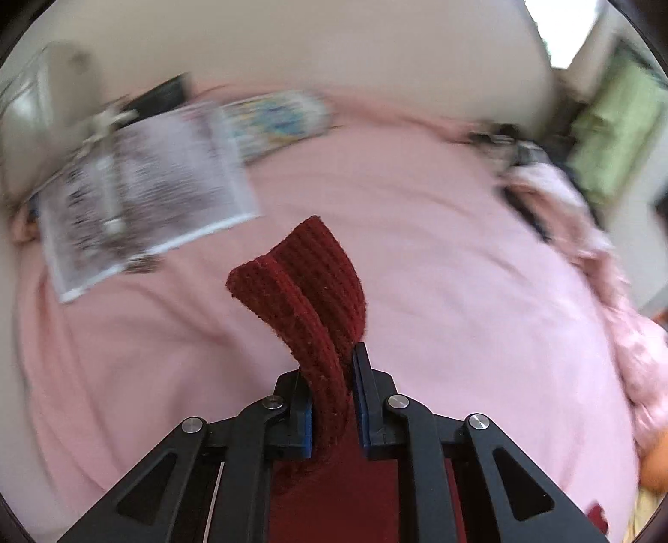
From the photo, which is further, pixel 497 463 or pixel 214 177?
pixel 214 177

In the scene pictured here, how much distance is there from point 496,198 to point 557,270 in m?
0.235

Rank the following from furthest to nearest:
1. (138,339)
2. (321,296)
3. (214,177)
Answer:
1. (214,177)
2. (138,339)
3. (321,296)

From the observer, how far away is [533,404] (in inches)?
8.24

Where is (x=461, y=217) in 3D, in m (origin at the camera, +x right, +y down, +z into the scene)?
(0.201, -0.087, 0.376)

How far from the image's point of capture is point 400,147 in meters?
0.418

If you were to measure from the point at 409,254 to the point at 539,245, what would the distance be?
1.565 feet

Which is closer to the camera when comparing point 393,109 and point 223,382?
point 223,382

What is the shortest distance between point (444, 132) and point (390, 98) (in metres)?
0.220

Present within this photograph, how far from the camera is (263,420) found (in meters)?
0.064

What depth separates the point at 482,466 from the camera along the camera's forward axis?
43 millimetres

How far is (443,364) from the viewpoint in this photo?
20.5cm

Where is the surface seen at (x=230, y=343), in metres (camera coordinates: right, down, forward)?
(-0.063, 0.044, 0.149)

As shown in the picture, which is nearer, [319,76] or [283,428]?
[283,428]

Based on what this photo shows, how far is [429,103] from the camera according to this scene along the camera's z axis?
528 mm

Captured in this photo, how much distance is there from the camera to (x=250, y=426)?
0.201 ft

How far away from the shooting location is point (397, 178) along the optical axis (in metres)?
0.351

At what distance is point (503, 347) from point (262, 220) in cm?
28.5

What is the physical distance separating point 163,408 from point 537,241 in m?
0.727

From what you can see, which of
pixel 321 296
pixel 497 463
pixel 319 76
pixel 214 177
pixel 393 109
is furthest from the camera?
pixel 393 109

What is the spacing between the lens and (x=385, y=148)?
15.27 inches

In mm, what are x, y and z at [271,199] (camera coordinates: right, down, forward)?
(-59, -69, 238)

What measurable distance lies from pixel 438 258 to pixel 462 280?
3.9cm
